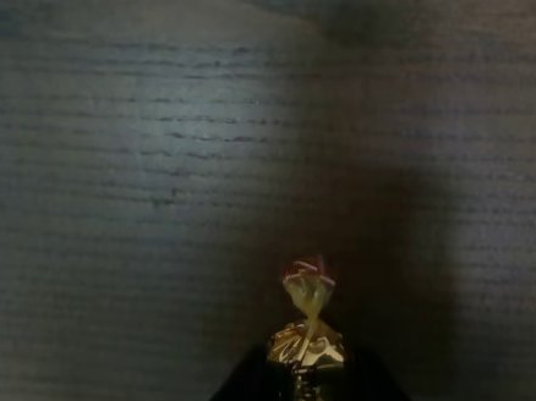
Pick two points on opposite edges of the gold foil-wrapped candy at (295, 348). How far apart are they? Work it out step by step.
True size: about 1.5 cm
Endpoints: (269, 350), (343, 346)
Size in the image = sqrt((343 - 269)^2 + (350 - 346)^2) = 74 px
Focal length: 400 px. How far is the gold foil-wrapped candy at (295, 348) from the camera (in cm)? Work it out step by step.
Depth = focal length * true size / size in the image = 400 * 1.5 / 74 = 8.1 cm
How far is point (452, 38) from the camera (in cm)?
8.1
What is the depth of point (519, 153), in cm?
8.6
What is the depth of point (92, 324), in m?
0.096
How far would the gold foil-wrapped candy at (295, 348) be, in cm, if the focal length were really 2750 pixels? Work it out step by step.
Depth = focal length * true size / size in the image = 2750 * 1.5 / 74 = 55.7 cm
